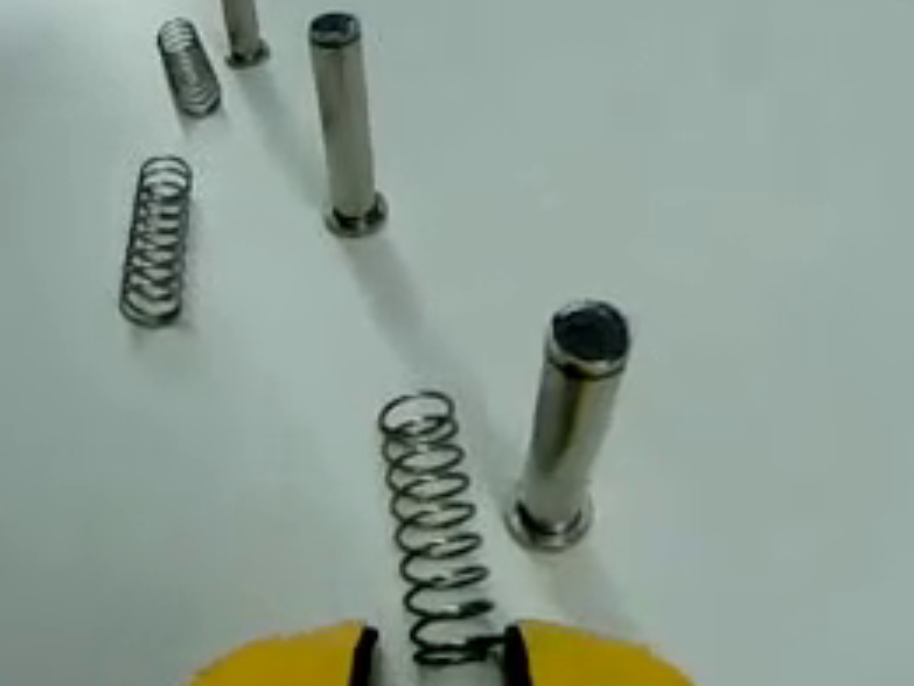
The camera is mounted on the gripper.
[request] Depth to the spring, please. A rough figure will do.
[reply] 5 inches
